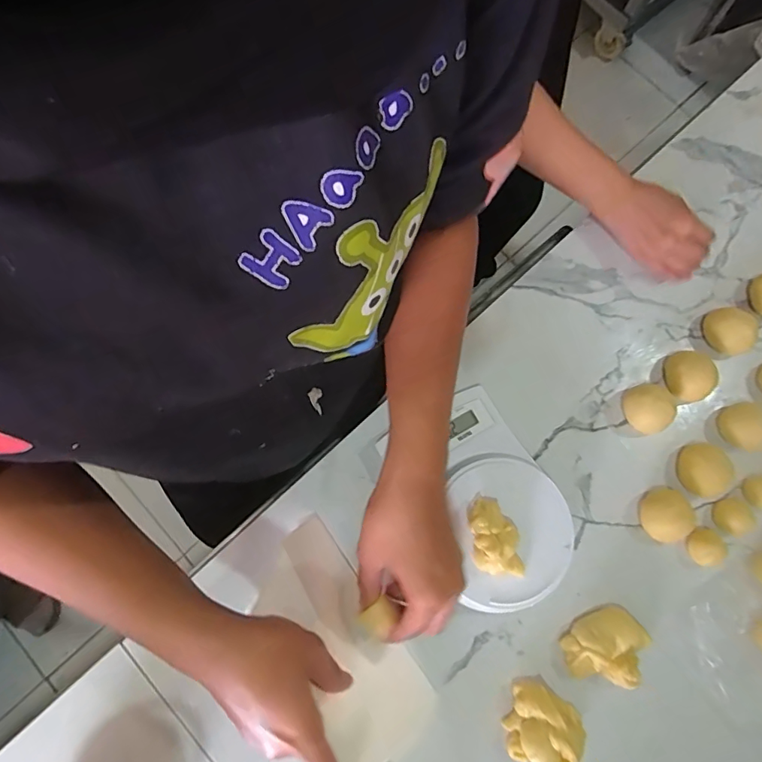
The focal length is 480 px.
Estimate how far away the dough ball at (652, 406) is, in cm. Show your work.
Edges: (620, 407), (677, 407)
True size ≈ 5.5 cm
Apparent size = 677 - 620 = 57 px
Depth = focal length · true size / apparent size = 480 · 5.5 / 57 = 46.3 cm
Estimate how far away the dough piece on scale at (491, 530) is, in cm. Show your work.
Edges: (488, 496), (499, 574)
True size ≈ 6.7 cm
Apparent size = √((499 - 488)² + (574 - 496)²) = 79 px
Depth = focal length · true size / apparent size = 480 · 6.7 / 79 = 40.7 cm
